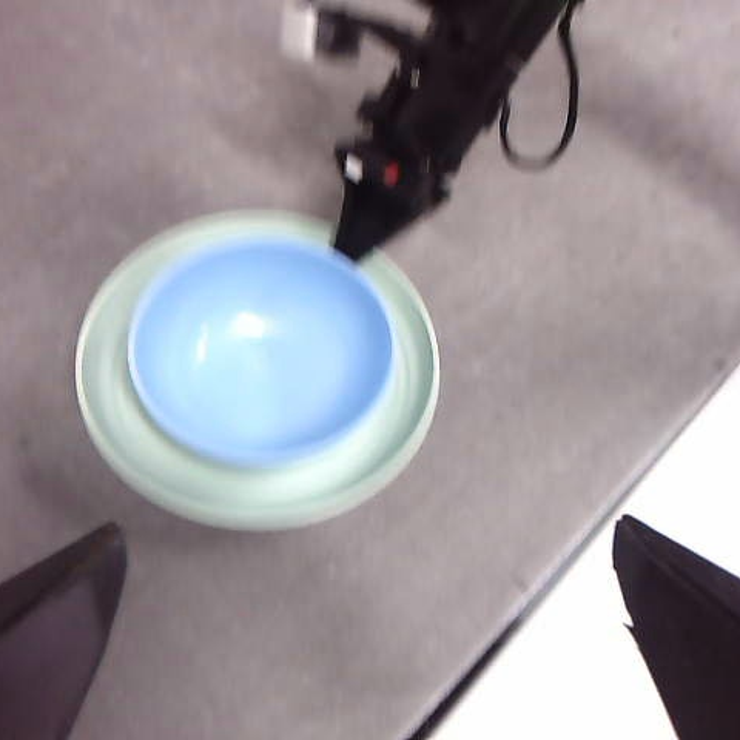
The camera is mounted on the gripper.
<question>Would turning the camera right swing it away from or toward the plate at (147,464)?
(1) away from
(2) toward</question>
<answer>(1)</answer>
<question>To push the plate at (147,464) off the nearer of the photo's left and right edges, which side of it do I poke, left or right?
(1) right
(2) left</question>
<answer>(1)</answer>
